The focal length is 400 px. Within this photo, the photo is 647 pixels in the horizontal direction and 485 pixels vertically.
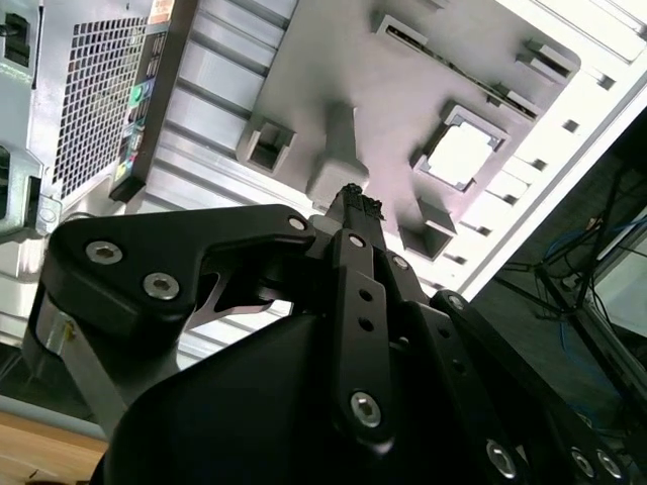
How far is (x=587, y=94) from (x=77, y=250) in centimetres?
38.8

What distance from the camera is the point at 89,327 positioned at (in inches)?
2.83

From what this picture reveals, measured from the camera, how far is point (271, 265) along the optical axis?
0.372ft

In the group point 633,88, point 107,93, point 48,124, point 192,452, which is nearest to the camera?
point 192,452

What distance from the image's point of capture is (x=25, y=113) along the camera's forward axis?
7.18 inches

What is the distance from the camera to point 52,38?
0.174 meters

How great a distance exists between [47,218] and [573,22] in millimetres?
389

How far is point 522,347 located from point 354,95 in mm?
1605

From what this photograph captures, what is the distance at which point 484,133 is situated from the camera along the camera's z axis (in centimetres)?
33.0

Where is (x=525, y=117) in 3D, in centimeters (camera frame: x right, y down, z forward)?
(15.8, -9.6, 31.0)

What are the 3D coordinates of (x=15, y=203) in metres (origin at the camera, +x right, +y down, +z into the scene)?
(-0.174, -0.021, 0.226)

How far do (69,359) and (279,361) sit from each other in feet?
0.132

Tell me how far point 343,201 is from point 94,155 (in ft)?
0.654

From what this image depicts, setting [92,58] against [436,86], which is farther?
[436,86]

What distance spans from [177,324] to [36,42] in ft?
0.548

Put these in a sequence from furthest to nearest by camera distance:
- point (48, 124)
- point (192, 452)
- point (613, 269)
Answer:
point (613, 269)
point (48, 124)
point (192, 452)

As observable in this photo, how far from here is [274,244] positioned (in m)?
0.108

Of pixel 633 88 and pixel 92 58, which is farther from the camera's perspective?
pixel 633 88

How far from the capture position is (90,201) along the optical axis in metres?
0.300

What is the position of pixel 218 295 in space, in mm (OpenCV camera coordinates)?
(-27, 15, 106)

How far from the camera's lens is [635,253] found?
3.978ft

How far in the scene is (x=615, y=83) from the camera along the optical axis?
1.061 ft
